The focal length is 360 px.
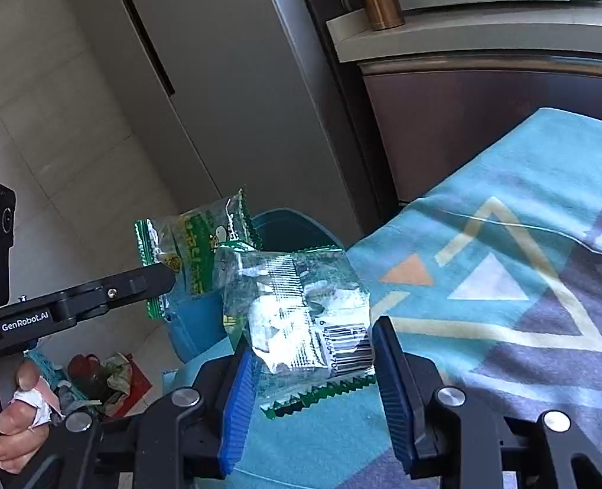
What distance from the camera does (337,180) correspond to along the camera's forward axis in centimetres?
71.6

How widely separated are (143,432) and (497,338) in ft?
0.56

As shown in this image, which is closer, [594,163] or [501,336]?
[501,336]

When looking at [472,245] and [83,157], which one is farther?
[83,157]

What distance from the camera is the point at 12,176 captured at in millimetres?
953

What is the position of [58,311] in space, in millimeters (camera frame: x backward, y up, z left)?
(-151, -34, 122)

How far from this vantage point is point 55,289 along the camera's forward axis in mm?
1142

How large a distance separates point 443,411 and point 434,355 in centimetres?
11.7

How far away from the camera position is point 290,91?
62.5 cm

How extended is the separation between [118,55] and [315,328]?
119.1 cm

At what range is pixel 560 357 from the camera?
14.3 centimetres

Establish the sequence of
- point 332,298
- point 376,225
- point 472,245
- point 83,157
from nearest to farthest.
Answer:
point 332,298, point 472,245, point 376,225, point 83,157

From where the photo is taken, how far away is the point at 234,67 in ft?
2.20

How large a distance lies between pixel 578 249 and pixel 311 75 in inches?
21.16

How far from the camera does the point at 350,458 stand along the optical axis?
153mm

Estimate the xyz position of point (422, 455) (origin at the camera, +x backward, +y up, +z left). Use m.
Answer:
(-0.060, -0.042, -0.024)

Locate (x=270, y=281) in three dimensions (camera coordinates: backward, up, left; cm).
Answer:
(-12.3, -1.3, 1.1)

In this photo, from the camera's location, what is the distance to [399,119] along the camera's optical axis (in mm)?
629

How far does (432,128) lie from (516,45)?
22.9cm

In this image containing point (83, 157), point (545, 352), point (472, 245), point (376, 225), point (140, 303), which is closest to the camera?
point (545, 352)

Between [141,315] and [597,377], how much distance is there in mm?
1570

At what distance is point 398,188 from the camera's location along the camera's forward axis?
2.454ft

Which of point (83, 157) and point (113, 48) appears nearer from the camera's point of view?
point (113, 48)
